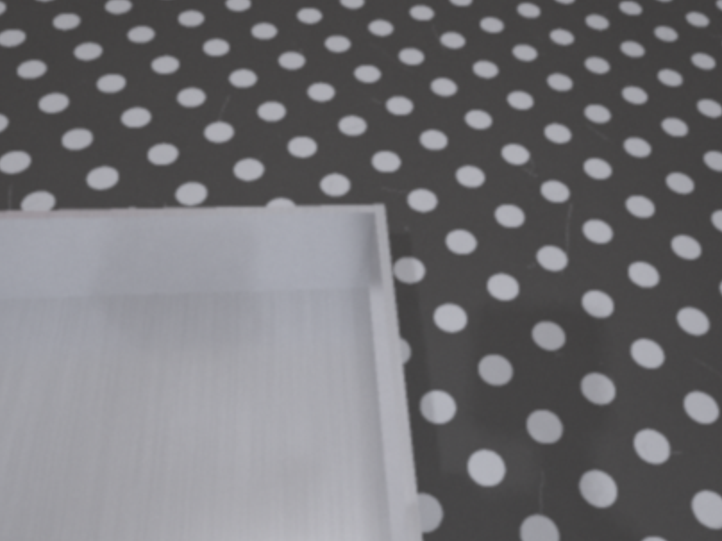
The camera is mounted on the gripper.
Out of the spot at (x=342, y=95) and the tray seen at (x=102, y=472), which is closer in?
tray seen at (x=102, y=472)

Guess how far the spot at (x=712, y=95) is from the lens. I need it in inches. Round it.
11

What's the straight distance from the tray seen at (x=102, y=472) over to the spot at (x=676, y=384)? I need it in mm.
169

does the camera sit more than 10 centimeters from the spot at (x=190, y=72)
yes

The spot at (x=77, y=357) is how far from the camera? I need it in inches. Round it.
8

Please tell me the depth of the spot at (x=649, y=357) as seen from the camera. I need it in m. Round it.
0.21

